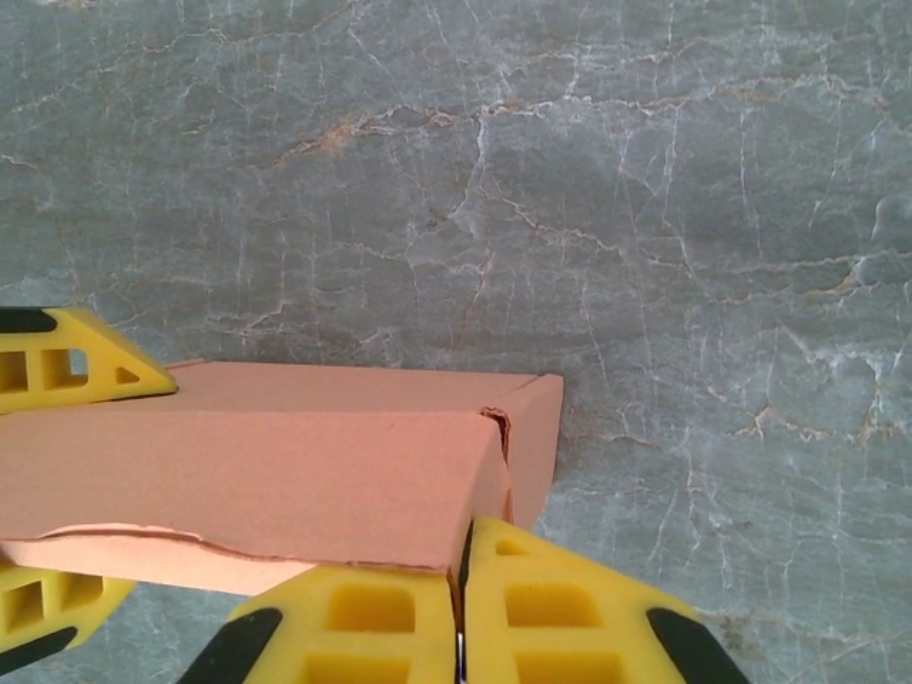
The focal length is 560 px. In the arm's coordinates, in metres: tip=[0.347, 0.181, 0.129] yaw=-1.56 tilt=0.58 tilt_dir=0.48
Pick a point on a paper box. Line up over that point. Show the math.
Paper box: pixel (254, 476)
Where the gripper would land: (542, 460)
Gap right in the image: about -0.035 m
Gap up in the image: about 0.011 m (measured parallel to the ground, though from here the point appears below the landing spot)
Image right, in the arm's axes = (cos(yaw), sin(yaw)) = (cos(-1.56), sin(-1.56)) = (0.011, -1.000)
Image up, in the arm's axes = (-sin(yaw), cos(yaw)) = (1.000, 0.011)
Move = gap right * image right + gap up * image up = -0.035 * (0.011, -1.000) + 0.011 * (1.000, 0.011) = (0.011, 0.035) m
Target = tip + move = (0.347, 0.181) + (0.011, 0.035) = (0.358, 0.216) m
Distance to move = sqrt(0.011^2 + 0.035^2) = 0.037 m
Lined up before moving (within 0.02 m)? 0.037 >= 0.02, so no
